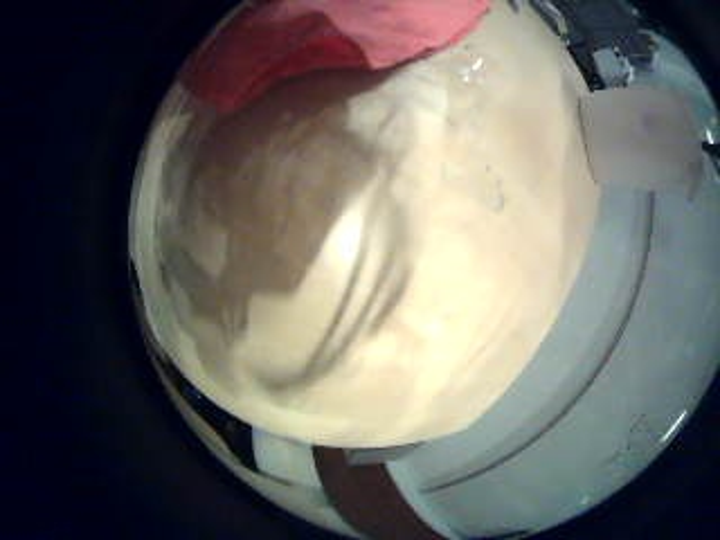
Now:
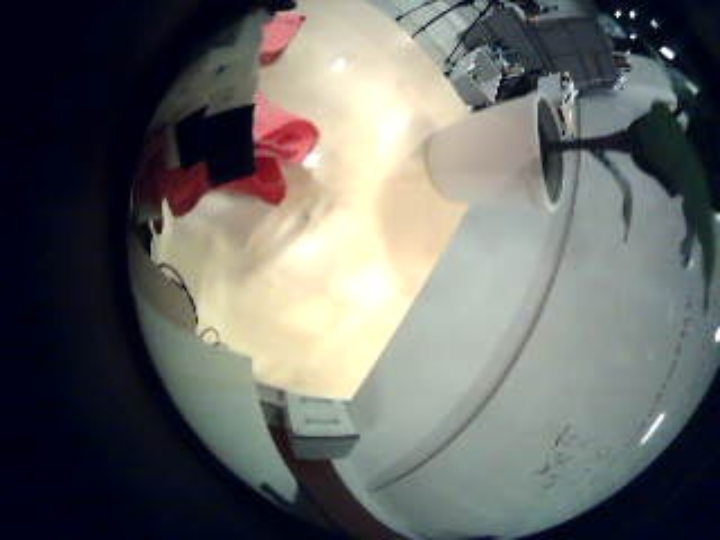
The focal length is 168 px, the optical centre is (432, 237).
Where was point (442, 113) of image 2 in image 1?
[577, 80]
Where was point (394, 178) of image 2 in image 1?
[570, 153]
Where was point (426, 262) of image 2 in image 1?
[577, 264]
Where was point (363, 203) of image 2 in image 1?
[552, 186]
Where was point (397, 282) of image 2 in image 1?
[556, 294]
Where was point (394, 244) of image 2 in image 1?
[566, 244]
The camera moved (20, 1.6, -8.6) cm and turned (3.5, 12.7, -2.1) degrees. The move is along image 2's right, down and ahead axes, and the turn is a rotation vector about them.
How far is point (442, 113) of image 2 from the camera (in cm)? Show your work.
Match in image 1: (577, 80)
Lens distortion: too large to triangulate
Depth by eye ≈ 31.4 cm
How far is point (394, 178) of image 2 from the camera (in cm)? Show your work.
Match in image 1: (570, 153)
Lens distortion: too large to triangulate
Depth by eye ≈ 28.3 cm
